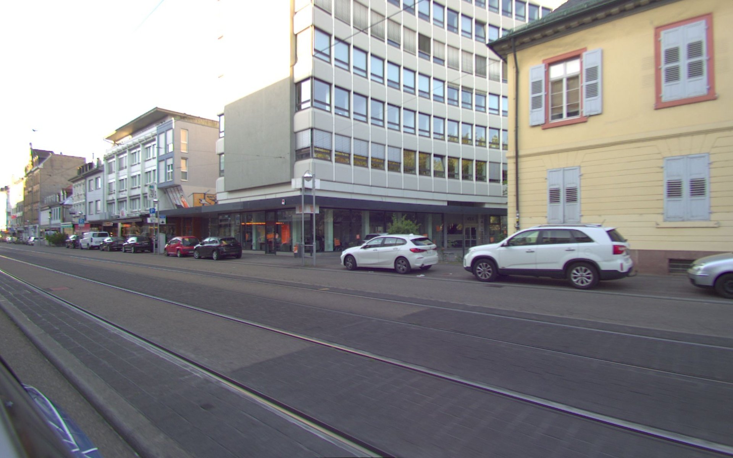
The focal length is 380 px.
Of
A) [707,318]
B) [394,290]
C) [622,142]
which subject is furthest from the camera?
[622,142]

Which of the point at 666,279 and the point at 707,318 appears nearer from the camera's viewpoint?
the point at 707,318

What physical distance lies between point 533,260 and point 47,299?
12.3 meters

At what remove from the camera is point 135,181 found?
154 feet

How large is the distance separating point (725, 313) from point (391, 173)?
77.0 feet

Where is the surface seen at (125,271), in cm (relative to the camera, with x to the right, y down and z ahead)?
(-951, 170, 1537)

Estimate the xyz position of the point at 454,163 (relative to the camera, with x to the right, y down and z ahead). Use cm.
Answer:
(916, -616, 3745)

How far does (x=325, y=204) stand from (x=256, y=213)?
8.39 m

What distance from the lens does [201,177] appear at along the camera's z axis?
39549 millimetres

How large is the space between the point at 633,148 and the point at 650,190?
4.84 feet

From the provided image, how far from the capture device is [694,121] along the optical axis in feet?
38.5

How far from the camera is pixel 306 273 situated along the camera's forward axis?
51.0 ft

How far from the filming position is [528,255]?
1105 centimetres

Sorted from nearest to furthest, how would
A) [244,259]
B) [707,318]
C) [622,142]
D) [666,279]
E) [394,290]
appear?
[707,318] < [394,290] < [666,279] < [622,142] < [244,259]

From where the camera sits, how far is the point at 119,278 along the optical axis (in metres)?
12.7

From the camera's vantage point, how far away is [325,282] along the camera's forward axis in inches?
478

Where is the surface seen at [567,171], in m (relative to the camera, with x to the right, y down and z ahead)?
(7.68, -2.03, 14.12)

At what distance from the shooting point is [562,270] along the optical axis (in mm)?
10522

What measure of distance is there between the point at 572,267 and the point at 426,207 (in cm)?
1938

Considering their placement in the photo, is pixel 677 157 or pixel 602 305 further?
pixel 677 157

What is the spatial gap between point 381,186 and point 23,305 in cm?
2296

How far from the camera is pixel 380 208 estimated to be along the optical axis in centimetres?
2633

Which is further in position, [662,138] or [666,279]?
[662,138]
